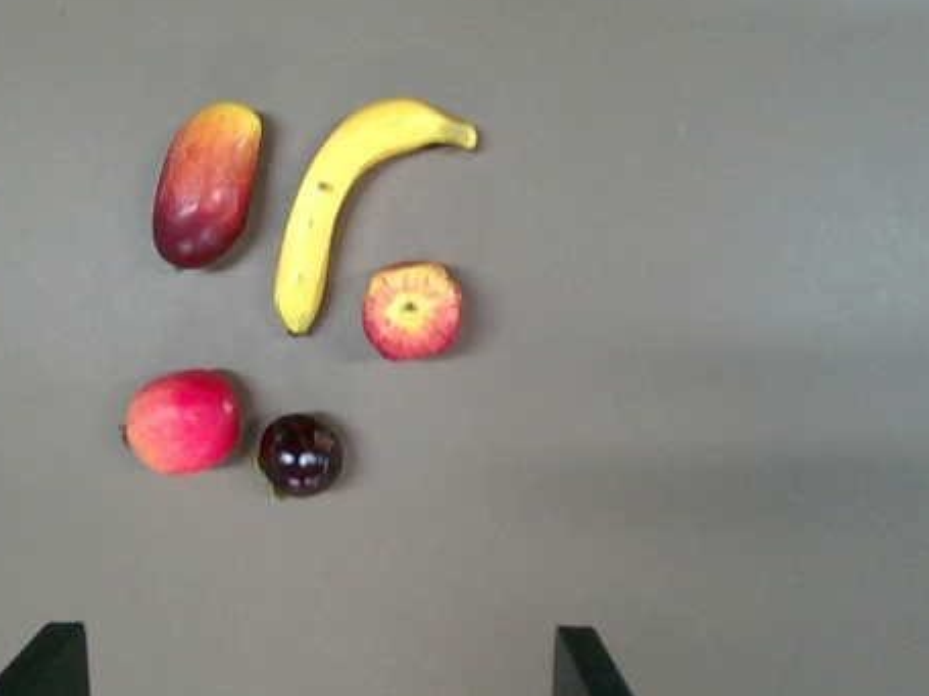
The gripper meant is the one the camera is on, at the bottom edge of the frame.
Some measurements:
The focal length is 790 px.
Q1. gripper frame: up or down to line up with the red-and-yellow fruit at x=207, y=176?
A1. up

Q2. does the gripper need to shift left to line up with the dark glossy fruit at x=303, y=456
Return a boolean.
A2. True

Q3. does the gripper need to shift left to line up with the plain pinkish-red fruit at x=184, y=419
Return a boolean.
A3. True

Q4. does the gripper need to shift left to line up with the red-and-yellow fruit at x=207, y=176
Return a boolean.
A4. True

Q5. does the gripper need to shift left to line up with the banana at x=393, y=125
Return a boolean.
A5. False

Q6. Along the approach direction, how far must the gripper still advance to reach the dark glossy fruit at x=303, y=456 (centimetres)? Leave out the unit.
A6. 38.2

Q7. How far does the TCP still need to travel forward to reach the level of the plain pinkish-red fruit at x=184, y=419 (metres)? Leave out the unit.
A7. 0.380

